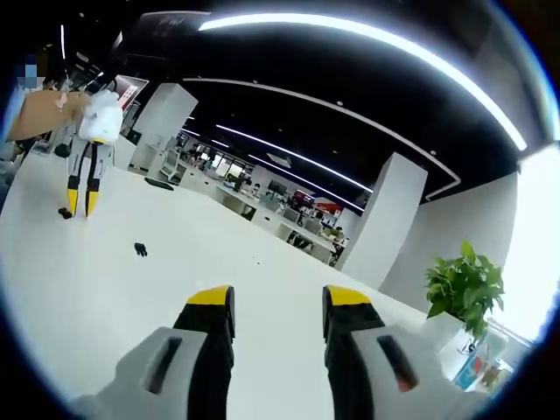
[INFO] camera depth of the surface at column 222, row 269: 0.36 metres.
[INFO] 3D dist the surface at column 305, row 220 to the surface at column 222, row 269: 3.49 metres.
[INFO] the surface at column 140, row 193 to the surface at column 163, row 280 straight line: 0.39 metres.
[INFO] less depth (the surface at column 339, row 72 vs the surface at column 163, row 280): The surface at column 163, row 280.
